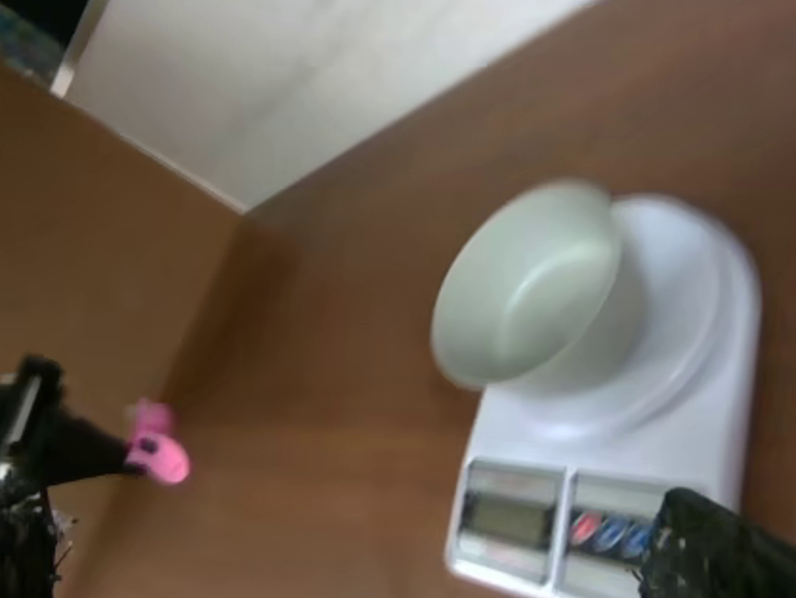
required lateral move for the white bowl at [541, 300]: Right
estimated depth of the white bowl: 36.7 cm
the scale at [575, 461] horizontal side vs hand: Right
